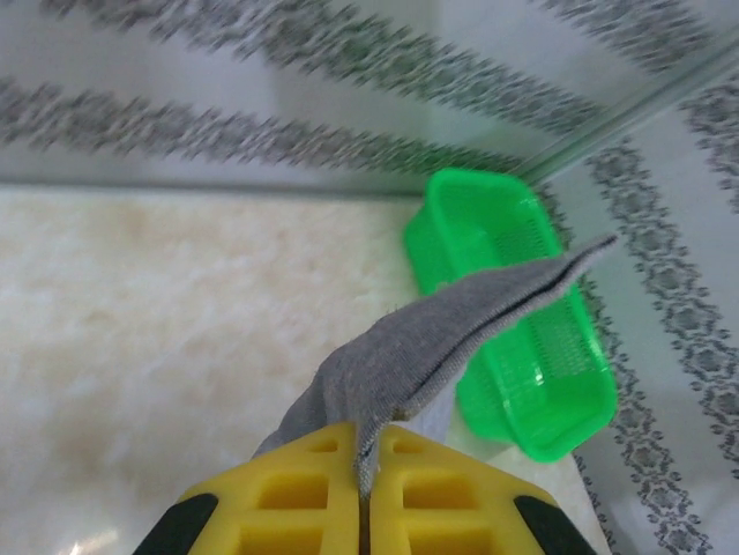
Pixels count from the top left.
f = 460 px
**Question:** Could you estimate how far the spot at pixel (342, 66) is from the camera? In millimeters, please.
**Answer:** It's roughly 391 mm from the lens.

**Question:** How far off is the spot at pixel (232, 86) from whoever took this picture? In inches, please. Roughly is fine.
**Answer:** Close to 15 in.

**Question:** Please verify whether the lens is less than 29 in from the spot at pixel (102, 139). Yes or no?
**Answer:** Yes

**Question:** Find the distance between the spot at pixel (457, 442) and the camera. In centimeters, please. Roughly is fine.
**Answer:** Depth: 56 cm.

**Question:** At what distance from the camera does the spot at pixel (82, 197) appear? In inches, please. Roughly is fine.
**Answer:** Its depth is about 16 in.

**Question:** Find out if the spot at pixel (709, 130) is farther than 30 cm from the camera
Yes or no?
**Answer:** Yes

